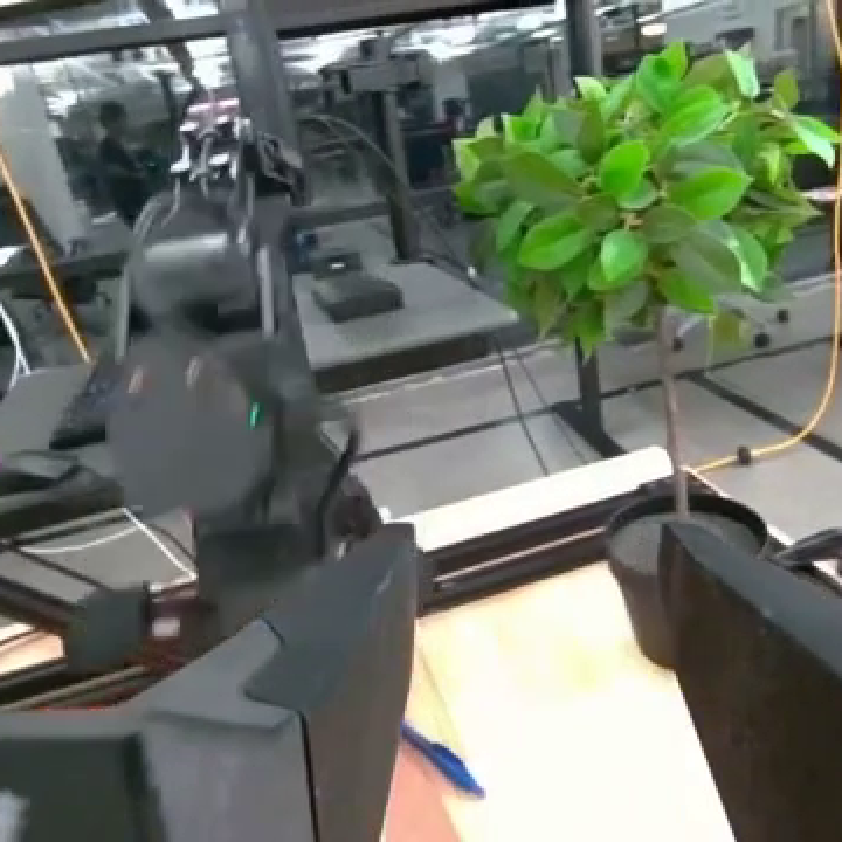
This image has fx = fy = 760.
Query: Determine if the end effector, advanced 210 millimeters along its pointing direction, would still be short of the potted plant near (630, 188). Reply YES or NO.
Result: YES
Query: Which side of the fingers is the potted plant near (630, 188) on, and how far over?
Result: About 2.6 inches to the right, I think.
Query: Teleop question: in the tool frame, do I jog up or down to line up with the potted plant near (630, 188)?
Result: Move up.
